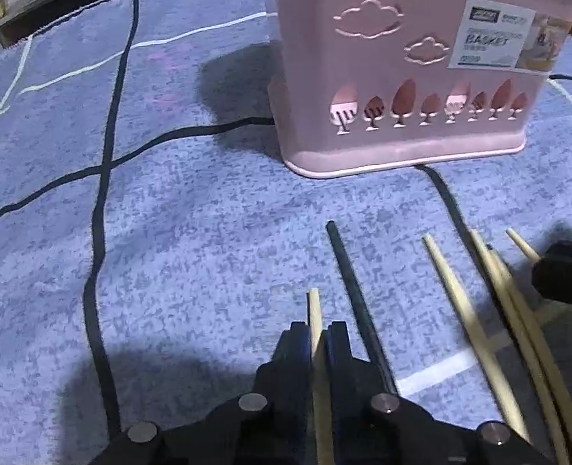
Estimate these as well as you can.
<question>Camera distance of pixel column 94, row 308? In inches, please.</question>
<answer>Approximately 5.3 in.</answer>
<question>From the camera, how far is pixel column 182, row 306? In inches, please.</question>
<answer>Approximately 5.3 in.</answer>
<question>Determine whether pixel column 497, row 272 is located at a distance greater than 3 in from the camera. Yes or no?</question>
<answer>Yes.</answer>
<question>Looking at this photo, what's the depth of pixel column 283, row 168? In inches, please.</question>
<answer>Approximately 6.7 in.</answer>
